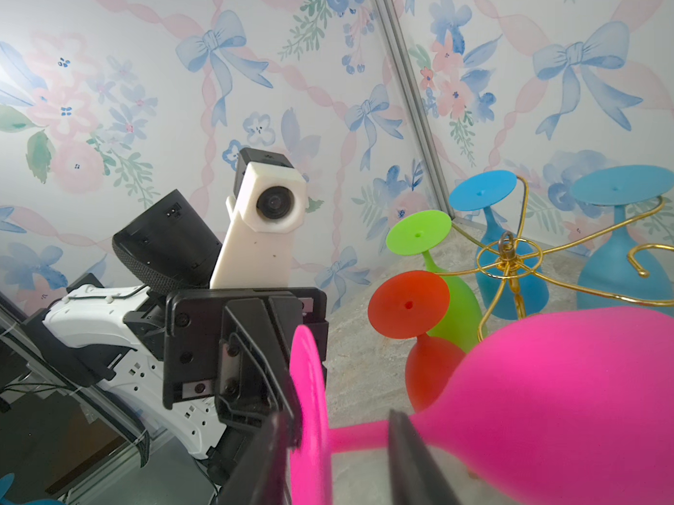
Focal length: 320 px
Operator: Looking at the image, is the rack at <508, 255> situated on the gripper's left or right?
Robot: Right.
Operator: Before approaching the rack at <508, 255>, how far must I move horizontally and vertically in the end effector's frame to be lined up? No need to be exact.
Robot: 17 centimetres to the right / 6 centimetres down.
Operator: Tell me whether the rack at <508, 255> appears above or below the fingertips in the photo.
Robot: Above.
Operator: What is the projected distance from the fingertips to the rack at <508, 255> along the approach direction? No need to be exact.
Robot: 21 centimetres.
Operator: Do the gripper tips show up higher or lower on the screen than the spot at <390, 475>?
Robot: Higher.
